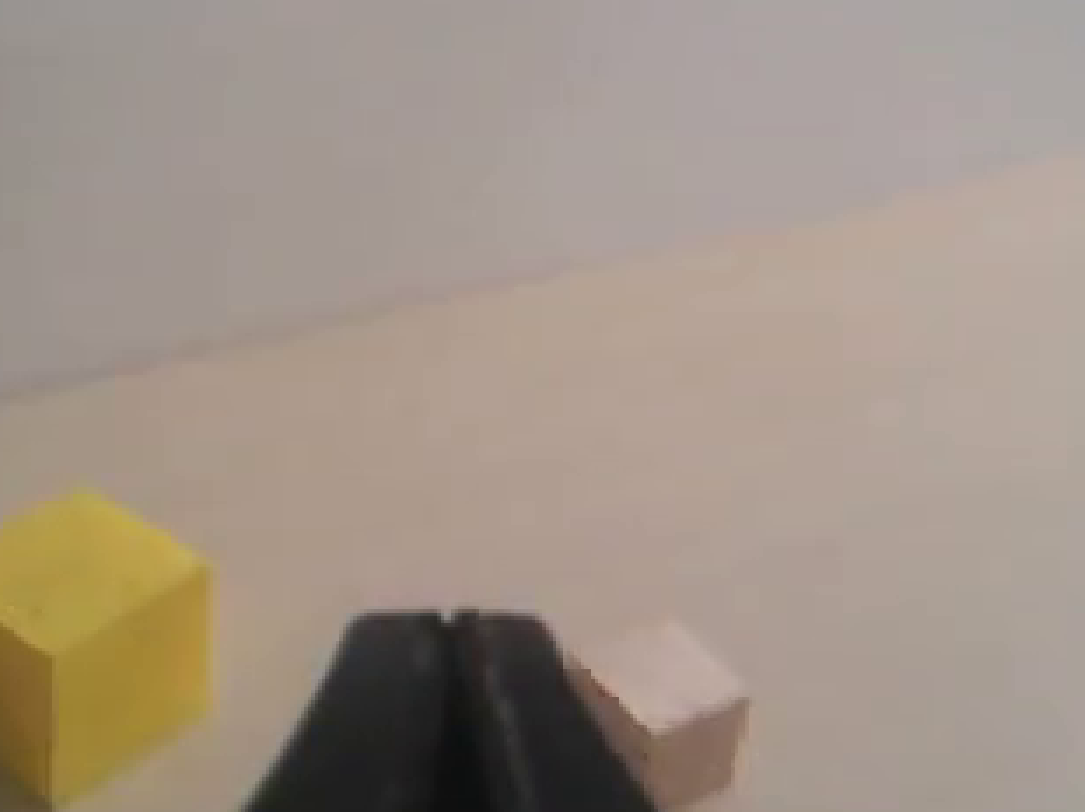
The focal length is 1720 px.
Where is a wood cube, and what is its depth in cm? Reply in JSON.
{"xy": [666, 701], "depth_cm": 50.1}
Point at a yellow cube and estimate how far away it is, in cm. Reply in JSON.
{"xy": [68, 621], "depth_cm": 48.0}
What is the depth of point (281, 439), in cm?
67.9
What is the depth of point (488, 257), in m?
0.795
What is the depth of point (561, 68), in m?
0.766
